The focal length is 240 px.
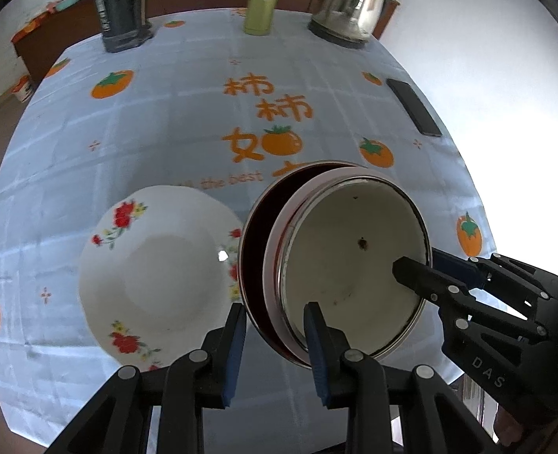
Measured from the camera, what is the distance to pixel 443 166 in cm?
37.2

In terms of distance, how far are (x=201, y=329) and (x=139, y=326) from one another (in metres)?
0.063

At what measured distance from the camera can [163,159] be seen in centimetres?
27.1

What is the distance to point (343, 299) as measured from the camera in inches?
6.42

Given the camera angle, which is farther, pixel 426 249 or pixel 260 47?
pixel 260 47

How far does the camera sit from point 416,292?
13.1 centimetres

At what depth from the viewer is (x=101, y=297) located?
0.580ft

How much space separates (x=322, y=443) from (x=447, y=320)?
224 millimetres

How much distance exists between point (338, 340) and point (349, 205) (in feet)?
0.304

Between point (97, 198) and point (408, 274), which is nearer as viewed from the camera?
point (408, 274)

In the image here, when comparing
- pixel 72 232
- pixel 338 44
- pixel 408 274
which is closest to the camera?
pixel 408 274

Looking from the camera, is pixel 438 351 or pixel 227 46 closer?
pixel 438 351

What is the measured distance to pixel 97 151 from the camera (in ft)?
0.850

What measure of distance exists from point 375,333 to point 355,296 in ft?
0.100

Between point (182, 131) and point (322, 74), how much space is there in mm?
281

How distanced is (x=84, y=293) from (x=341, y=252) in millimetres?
231

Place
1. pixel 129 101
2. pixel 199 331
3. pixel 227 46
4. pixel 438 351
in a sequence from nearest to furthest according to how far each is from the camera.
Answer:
pixel 199 331, pixel 438 351, pixel 129 101, pixel 227 46

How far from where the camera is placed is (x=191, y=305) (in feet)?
0.684

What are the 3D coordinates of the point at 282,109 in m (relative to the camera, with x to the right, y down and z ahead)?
(0.006, -0.176, 0.332)

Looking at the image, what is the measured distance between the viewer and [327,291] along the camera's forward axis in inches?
6.40

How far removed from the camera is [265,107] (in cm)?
32.9

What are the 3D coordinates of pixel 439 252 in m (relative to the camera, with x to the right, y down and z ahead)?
(0.114, 0.016, 0.144)

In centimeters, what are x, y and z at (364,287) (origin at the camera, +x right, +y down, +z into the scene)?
(6.3, 4.3, 16.4)
